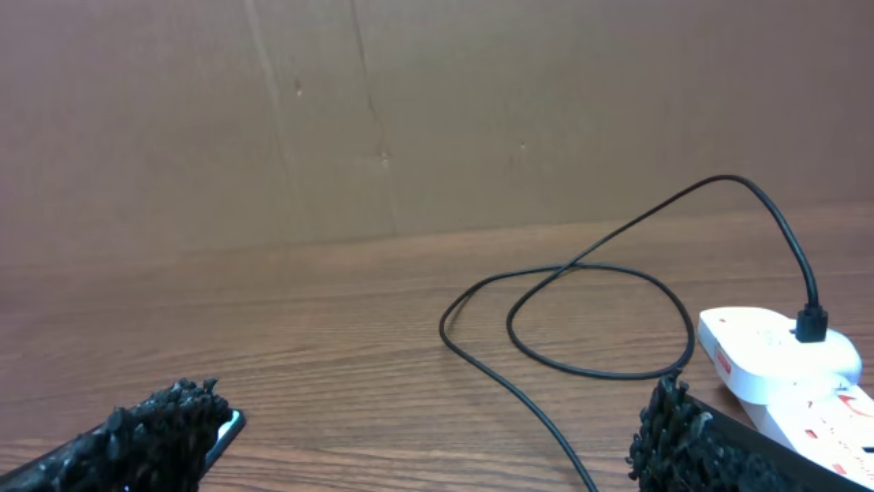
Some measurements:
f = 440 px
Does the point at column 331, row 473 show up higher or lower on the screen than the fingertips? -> The point at column 331, row 473 is lower in the shot.
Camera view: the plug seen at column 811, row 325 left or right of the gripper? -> Right, as far as I can tell.
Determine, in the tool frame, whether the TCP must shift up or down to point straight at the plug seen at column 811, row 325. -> Shift down.
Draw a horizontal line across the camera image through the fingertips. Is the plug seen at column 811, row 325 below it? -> No.
